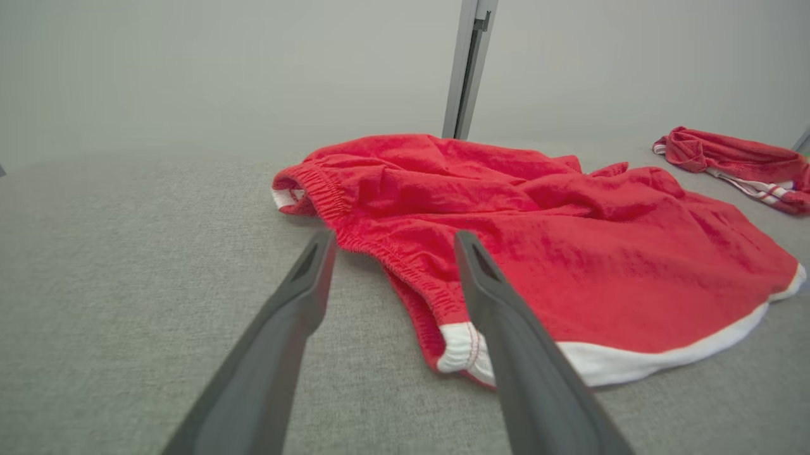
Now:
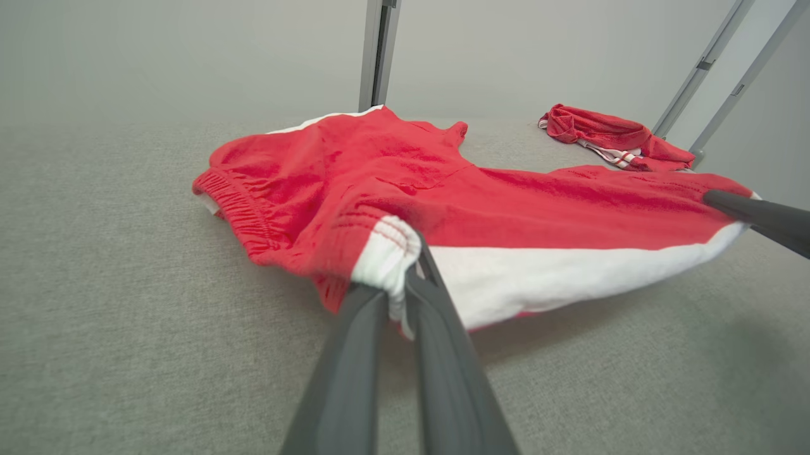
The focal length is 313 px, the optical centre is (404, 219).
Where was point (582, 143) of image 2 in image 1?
[713, 172]
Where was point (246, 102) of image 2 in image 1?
[338, 130]
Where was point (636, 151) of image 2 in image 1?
[788, 185]
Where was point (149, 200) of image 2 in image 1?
[260, 226]
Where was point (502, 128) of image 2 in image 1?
[610, 155]
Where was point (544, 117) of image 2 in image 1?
[661, 142]
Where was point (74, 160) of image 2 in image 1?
[197, 185]
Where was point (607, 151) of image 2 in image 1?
[748, 184]
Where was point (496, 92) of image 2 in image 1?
[591, 114]
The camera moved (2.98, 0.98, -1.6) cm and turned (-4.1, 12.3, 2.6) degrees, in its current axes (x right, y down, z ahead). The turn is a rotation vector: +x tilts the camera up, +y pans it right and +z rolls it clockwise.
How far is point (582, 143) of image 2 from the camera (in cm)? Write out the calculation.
Same point in image 1: (713, 172)
Lens distortion: too large to triangulate
Depth: about 45.5 cm
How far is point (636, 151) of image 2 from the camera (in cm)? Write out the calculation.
Same point in image 1: (788, 185)
Lens distortion: too large to triangulate
Depth: about 41.7 cm
